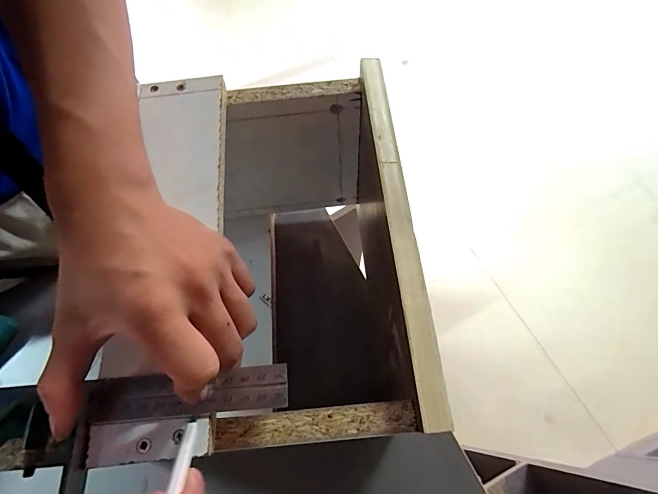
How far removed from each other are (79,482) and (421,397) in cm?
19.8

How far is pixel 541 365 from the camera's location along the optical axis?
1240mm

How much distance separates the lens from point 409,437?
41.2 cm

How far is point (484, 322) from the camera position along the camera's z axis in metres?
1.30

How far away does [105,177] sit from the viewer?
0.21 m

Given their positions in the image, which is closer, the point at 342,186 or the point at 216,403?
the point at 216,403

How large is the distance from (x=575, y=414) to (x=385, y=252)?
36.01 inches

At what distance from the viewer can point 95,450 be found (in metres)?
0.21

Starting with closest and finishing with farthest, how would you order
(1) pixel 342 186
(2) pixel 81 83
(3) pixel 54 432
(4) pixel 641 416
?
(3) pixel 54 432, (2) pixel 81 83, (1) pixel 342 186, (4) pixel 641 416

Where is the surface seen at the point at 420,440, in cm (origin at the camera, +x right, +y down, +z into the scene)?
(10.4, 21.9, 40.9)

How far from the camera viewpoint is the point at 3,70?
1.228 feet

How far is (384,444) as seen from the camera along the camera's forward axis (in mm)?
410

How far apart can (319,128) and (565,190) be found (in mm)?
1605

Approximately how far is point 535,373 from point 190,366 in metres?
1.35

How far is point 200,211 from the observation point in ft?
0.87

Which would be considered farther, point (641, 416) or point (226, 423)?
point (641, 416)

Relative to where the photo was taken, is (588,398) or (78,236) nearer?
(78,236)

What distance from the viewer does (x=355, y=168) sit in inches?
17.49

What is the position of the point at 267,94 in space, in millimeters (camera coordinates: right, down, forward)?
(-57, -142, 340)

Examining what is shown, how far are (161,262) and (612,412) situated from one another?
4.882ft

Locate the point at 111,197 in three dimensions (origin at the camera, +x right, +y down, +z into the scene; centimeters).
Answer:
(-12.7, -2.9, 21.3)

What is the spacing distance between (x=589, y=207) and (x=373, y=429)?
1733 mm

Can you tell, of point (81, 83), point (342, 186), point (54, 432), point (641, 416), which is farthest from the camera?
point (641, 416)
